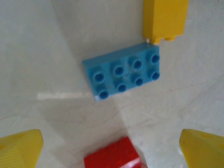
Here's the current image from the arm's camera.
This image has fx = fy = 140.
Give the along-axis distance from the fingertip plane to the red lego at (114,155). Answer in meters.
Roughly 0.040 m.
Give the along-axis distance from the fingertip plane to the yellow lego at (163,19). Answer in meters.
Roughly 0.050 m.
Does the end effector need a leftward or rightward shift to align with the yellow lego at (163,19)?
Looks like right.
